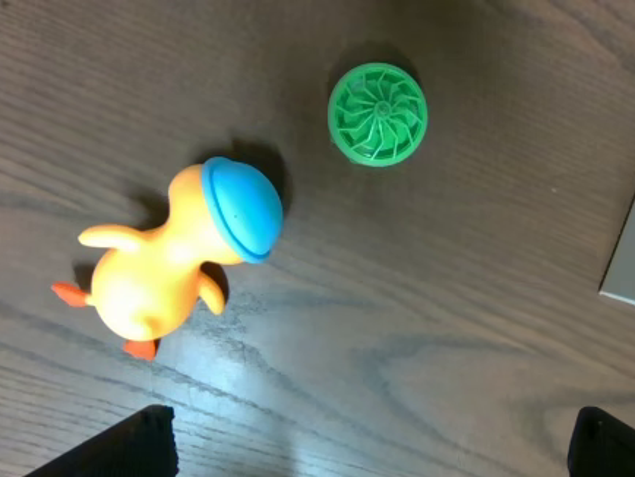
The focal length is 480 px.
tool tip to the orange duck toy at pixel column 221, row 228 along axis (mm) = 127
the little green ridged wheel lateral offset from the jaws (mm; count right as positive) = +7
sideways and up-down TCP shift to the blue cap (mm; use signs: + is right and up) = [-56, +5]
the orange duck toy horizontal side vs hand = left
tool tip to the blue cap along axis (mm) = 137
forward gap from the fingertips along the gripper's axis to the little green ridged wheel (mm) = 177
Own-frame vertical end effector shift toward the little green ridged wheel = up
